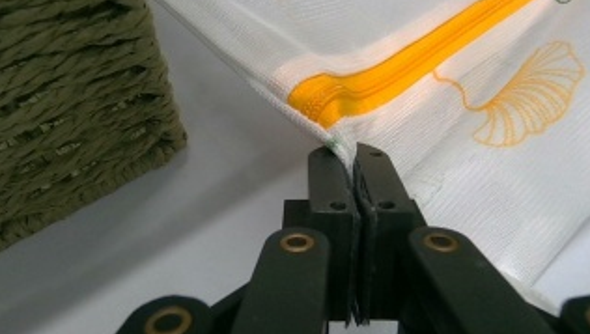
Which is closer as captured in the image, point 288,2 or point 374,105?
point 374,105

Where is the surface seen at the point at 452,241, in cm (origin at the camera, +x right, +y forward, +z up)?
(2.5, 6.5, -1.2)

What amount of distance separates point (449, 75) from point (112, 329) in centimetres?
14.6

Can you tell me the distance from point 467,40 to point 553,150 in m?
0.057

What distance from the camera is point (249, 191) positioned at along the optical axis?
0.451 feet

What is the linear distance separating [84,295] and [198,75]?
8.6cm

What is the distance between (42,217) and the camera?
11.9 cm

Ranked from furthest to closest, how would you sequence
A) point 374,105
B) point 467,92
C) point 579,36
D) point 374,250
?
point 579,36 > point 467,92 > point 374,105 > point 374,250

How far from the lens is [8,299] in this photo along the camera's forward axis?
11.6cm

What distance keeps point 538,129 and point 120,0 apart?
0.491ft

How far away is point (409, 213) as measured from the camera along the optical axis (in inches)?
2.71

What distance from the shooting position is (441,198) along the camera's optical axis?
130 mm

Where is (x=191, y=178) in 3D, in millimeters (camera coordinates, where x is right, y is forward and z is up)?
(-35, 138, -4)

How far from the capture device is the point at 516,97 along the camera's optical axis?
160mm

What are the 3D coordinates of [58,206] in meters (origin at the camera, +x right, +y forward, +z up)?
(-0.070, 0.121, -0.011)

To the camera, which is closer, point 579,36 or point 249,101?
point 249,101

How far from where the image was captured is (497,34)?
17.5 centimetres

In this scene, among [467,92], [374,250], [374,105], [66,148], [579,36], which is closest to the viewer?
[374,250]

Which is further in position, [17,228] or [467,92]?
[467,92]

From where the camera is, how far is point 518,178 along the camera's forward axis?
141 mm

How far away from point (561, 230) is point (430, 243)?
98 millimetres

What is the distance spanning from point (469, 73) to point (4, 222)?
16.8cm

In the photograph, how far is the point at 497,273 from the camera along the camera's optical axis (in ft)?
0.190
